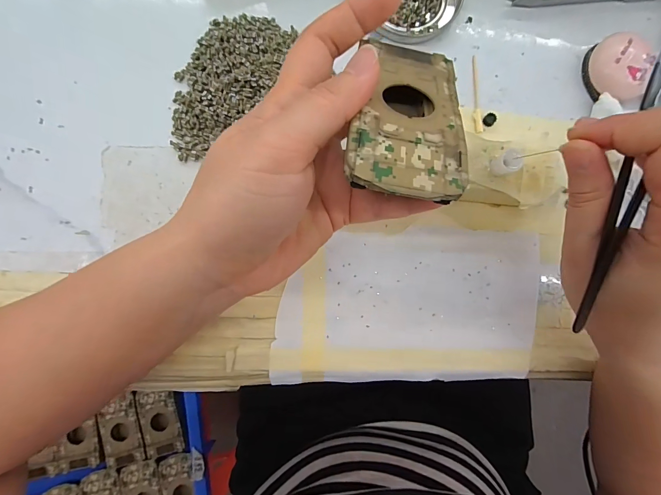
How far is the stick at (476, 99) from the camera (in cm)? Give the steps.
Edges: (472, 57), (479, 133)
Actual size: about 5.7 cm
Apparent size = sqrt((479 - 472)^2 + (133 - 57)^2) = 76 px
Focal length: about 330 px
Depth = focal length * actual size / apparent size = 330 * 5.7 / 76 = 24.8 cm
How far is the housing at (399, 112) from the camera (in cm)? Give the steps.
Edges: (406, 48), (406, 197)
Actual size: about 6.8 cm
Apparent size = 197 - 48 = 149 px
Depth = focal length * actual size / apparent size = 330 * 6.8 / 149 = 15.1 cm
